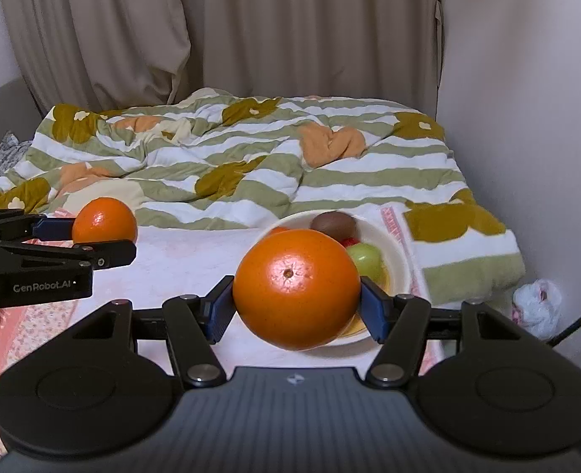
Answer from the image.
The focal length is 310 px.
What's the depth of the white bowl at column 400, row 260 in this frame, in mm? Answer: 372
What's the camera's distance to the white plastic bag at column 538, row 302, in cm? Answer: 59.1
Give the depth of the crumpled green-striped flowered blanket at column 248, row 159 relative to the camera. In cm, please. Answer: 92.1
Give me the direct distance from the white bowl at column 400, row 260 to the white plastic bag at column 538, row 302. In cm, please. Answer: 54.8
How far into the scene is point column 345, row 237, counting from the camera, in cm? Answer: 39.7
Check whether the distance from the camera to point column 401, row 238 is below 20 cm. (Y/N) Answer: N
